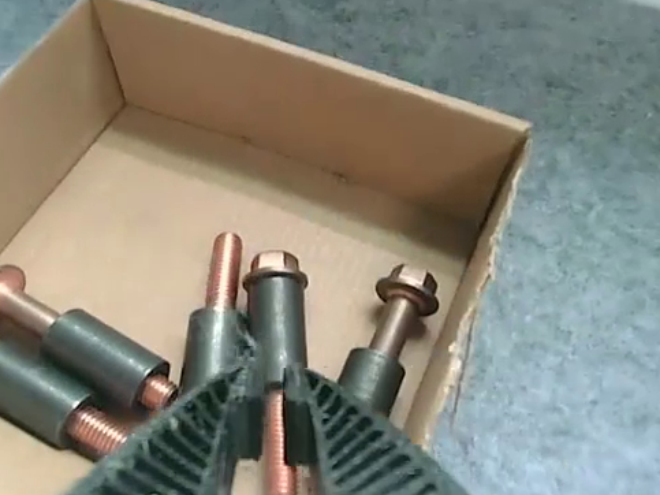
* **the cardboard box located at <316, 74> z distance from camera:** 7.8 in
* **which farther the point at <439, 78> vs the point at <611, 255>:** The point at <439, 78>
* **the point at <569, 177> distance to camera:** 9.2 in
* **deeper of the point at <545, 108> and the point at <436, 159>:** The point at <545, 108>
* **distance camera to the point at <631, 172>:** 9.3 in
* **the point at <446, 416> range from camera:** 7.3 in
